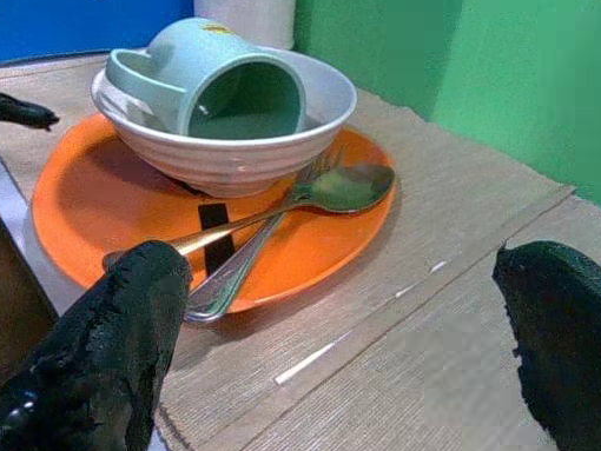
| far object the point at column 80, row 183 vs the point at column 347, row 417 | the point at column 80, row 183 |
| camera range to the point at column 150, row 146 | 25.6 cm |
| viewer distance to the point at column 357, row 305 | 25.3 cm |
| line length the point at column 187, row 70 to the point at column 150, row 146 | 4.7 cm |
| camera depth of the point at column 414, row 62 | 43.0 cm |
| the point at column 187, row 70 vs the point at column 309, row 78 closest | the point at column 187, row 70 |
